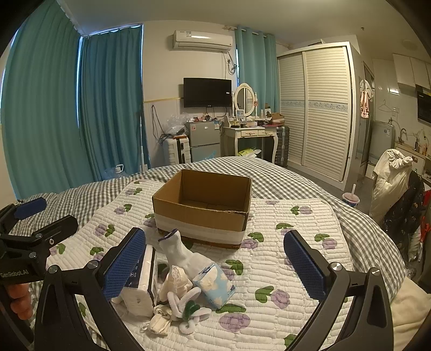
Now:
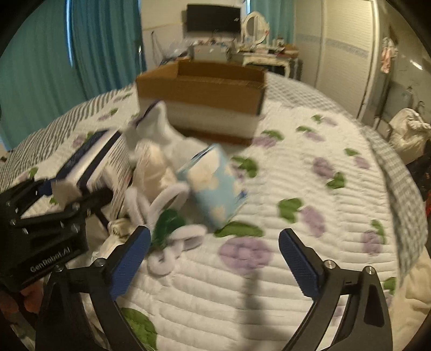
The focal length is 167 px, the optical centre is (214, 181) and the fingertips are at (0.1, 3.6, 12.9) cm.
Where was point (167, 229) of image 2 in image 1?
[190, 311]
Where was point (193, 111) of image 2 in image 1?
[197, 229]
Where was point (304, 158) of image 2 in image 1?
[279, 254]
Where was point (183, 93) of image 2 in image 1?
[190, 217]
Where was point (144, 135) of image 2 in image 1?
[166, 251]
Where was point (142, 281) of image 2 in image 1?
[176, 338]
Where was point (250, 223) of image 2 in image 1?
[237, 304]
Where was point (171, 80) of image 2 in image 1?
[180, 206]
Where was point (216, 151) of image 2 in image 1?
[215, 267]
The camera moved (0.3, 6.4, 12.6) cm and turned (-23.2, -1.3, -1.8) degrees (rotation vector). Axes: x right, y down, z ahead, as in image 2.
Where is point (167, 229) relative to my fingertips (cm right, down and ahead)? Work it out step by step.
Same point in image 1: (190, 311)
Lens distortion: too large to triangulate
Depth ≈ 13.3 cm
Right of the camera ≈ -4.0 cm
Down from the camera ≈ 4.1 cm
Offset = (right, down, depth) − fingertips = (-4.0, 4.1, 13.3) − (0.1, 3.6, 12.9) = (-4.1, 0.5, 0.4) cm
Is that point where the fingertips would close? maybe
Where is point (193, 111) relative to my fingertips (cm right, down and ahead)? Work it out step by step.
Same point in image 1: (197, 229)
Lens distortion: too large to triangulate
Depth ≈ 24.5 cm
Right of the camera ≈ -3.4 cm
Down from the camera ≈ -10.9 cm
Offset = (right, down, depth) − fingertips = (-3.4, -10.9, 24.5) − (0.1, 3.6, 12.9) = (-3.5, -14.5, 11.6) cm
Is that point where the fingertips would close? no
